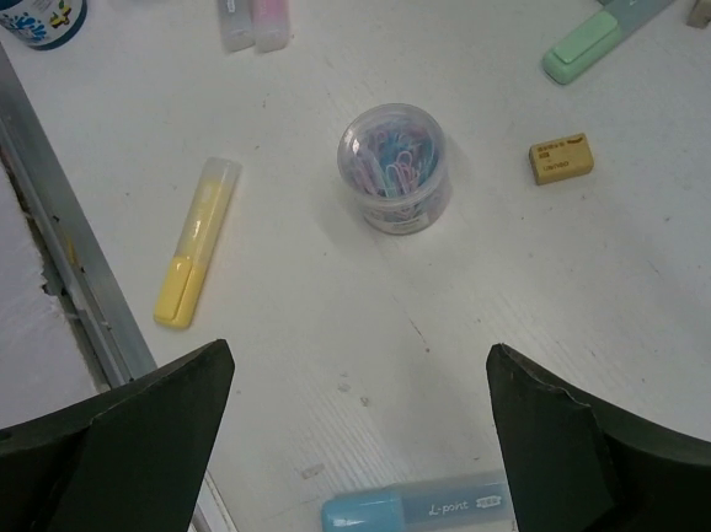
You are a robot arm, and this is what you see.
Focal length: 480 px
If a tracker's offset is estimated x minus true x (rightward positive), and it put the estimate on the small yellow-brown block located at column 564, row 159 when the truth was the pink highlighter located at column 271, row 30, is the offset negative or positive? positive
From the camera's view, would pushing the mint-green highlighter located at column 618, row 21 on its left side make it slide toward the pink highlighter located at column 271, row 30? no
